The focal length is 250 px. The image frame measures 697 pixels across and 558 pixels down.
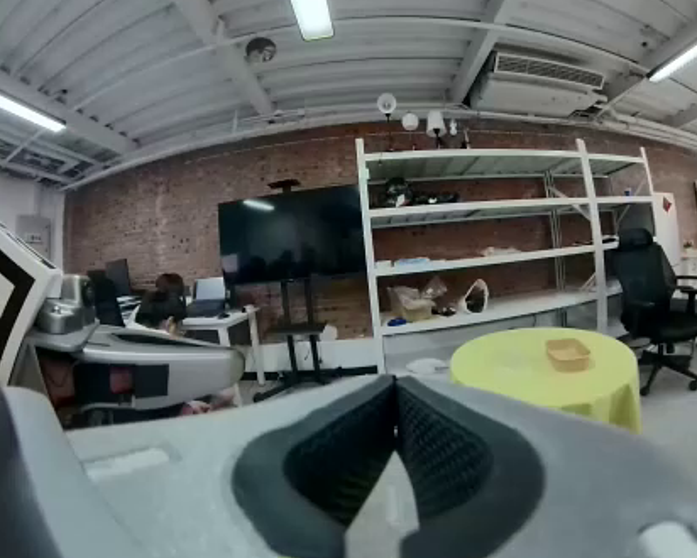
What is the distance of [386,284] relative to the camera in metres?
2.428

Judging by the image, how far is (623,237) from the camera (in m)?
1.286

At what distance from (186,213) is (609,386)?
345.8 cm

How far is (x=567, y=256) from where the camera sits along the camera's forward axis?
2184 millimetres

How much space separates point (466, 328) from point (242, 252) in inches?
87.24

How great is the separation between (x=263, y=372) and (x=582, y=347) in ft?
8.442

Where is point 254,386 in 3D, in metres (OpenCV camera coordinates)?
(-0.926, 1.045, 2.414)

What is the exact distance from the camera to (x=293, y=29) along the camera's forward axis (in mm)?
1267

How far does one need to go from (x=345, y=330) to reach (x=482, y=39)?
285.8cm

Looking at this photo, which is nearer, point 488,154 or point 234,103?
point 488,154

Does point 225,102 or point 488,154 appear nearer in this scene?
point 488,154

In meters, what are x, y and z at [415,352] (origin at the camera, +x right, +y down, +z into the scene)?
(0.634, 0.727, 2.397)

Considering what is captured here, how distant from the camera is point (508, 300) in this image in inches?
83.61

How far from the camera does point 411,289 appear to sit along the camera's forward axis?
1.794 meters

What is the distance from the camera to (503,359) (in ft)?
2.494

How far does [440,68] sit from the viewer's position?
1.902 m

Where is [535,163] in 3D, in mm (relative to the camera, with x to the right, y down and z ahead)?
(1745, -1084, 1856)

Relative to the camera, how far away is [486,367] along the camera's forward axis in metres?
0.735

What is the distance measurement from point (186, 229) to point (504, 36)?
12.145 ft

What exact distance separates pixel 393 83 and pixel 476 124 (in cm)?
101.0
